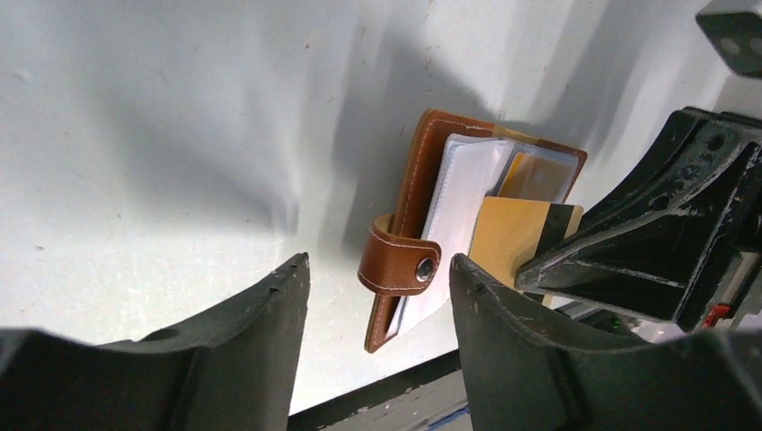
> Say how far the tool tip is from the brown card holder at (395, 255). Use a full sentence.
The distance separating the brown card holder from the fingertips is 0.8 centimeters.
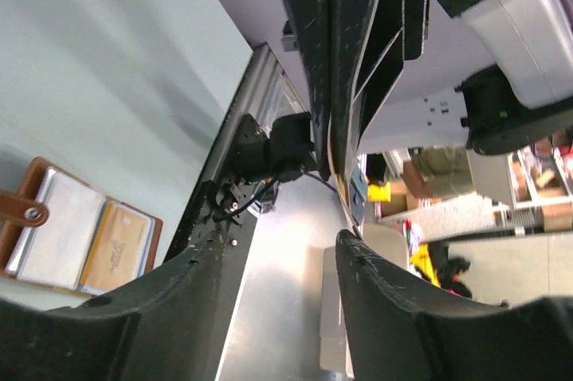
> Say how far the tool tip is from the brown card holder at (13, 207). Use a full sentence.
The distance separating the brown card holder from the fingertips is 23.5 centimeters.
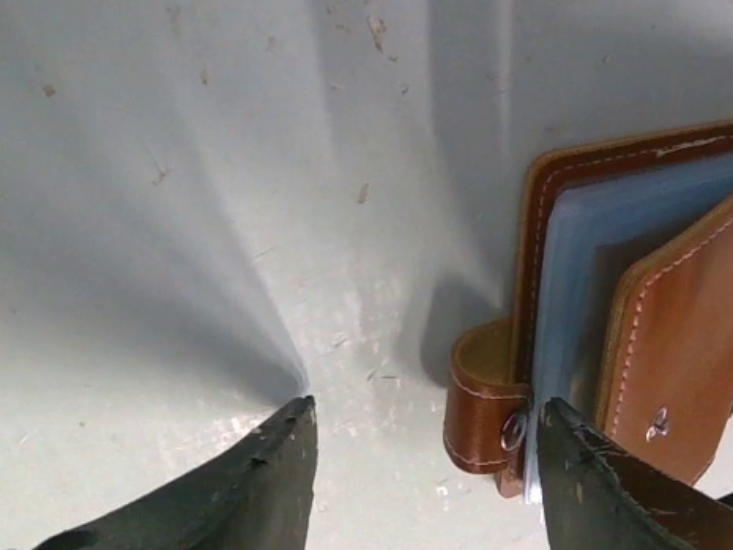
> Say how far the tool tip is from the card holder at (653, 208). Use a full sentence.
The distance separating the card holder from the fingertips is 6.4 centimeters.
